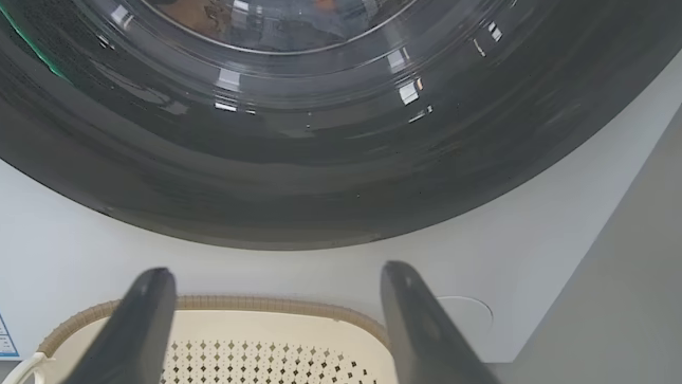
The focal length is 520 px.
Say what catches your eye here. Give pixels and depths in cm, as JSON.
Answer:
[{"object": "washing machine door", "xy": [271, 177], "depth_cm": 31.6}]

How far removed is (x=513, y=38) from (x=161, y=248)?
28.1 cm

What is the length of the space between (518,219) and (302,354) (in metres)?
0.209

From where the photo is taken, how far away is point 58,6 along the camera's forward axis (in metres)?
0.266

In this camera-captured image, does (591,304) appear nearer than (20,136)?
No

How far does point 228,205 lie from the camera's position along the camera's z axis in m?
0.322

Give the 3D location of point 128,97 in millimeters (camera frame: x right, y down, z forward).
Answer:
(-123, -54, 288)

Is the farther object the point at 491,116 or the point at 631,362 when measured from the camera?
the point at 631,362

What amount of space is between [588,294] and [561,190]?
323 mm

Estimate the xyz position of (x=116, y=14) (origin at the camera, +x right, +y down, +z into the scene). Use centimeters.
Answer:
(-13.0, -10.3, 28.7)

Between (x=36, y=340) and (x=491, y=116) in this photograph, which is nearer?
(x=491, y=116)

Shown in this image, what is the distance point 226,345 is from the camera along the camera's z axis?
1.397 ft

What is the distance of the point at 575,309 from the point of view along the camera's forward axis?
0.644 meters

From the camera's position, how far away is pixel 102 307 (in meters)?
0.387

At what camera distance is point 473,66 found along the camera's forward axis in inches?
12.25

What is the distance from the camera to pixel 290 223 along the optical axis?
0.333 m

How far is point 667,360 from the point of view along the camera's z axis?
601mm

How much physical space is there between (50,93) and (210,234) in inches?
5.06
